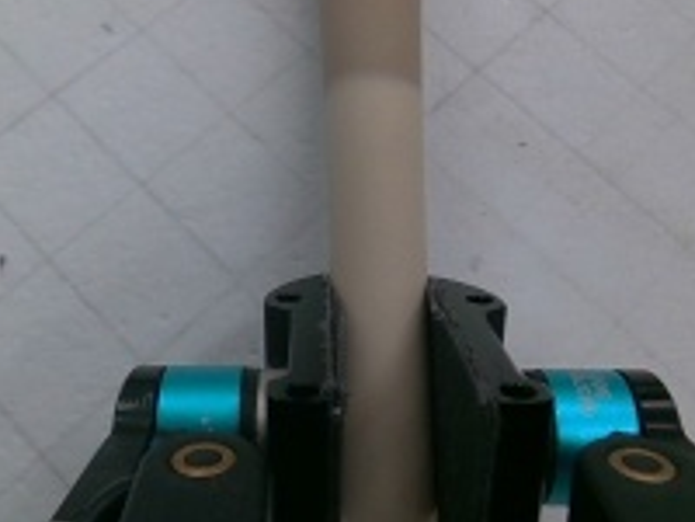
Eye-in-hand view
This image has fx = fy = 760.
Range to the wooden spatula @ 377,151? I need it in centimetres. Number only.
10.1

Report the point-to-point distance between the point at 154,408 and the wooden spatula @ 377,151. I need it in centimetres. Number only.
4.5

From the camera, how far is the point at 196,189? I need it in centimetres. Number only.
12.5

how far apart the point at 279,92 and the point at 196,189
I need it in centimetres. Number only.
2.4

